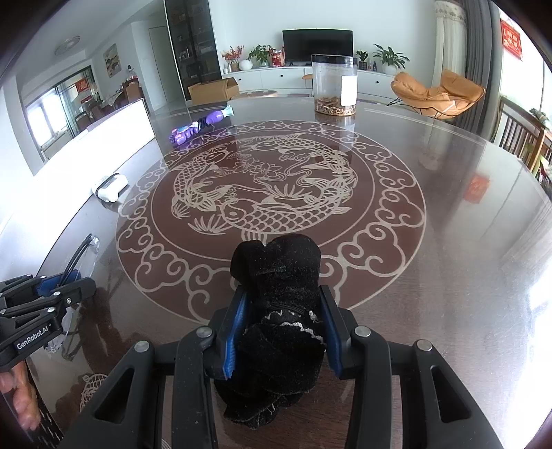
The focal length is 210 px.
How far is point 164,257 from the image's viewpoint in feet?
0.54

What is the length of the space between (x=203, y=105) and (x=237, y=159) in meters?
0.43

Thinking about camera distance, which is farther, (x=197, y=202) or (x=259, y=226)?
(x=197, y=202)

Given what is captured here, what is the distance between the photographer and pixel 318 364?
83 mm

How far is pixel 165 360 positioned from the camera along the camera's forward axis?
0.204 feet

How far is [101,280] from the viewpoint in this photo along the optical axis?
15.2 centimetres

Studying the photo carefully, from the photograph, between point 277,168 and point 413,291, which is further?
point 277,168

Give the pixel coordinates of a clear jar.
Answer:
(334, 86)

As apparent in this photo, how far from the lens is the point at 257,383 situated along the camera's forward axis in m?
0.08

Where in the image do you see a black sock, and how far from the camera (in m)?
(276, 276), 0.100 m

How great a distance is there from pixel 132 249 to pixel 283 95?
111.29 inches

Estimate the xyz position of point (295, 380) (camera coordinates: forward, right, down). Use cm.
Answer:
(7.7, 0.7, 6.1)

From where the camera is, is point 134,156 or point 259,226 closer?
point 259,226

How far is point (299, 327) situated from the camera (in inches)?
3.42

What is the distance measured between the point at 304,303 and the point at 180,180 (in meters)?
0.22

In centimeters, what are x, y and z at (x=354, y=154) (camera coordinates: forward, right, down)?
(24.0, 9.3, -10.4)

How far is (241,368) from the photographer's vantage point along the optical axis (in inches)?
3.22

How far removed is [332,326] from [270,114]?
397 mm

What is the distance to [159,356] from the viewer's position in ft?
0.21
